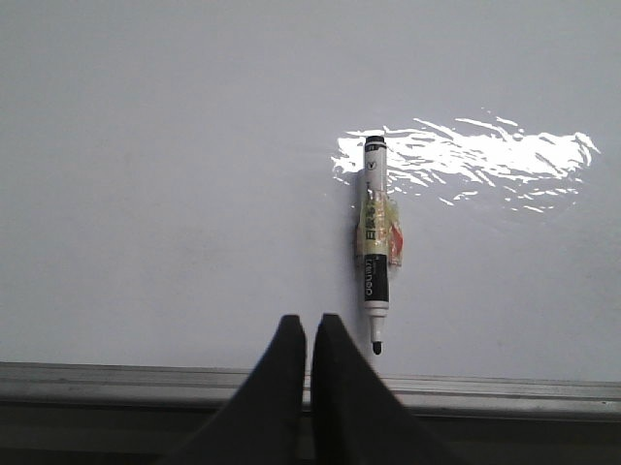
the spot at pixel column 313, row 366 z distance from camera: 4.0 in
the spot at pixel column 390, row 253 camera range: 11.7 in
the spot at pixel column 93, row 442 z distance from camera: 10.5 in
distance camera to the spot at pixel column 475, row 46: 14.9 in
the spot at pixel column 436, row 271 depth from viewpoint: 12.2 in
